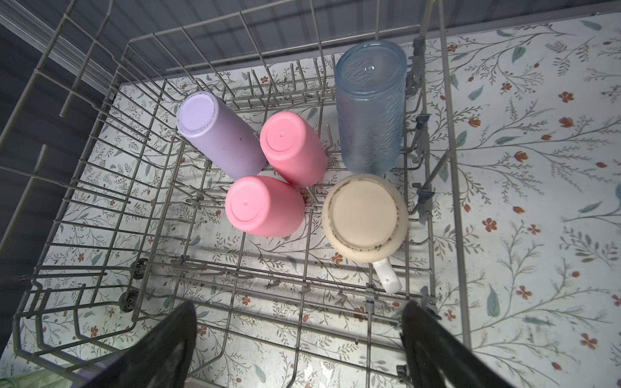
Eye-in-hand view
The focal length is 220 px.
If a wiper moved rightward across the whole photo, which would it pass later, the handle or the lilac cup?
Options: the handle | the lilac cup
the handle
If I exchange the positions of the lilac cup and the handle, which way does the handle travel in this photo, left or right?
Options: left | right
left
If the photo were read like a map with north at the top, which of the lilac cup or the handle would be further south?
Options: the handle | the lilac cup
the handle
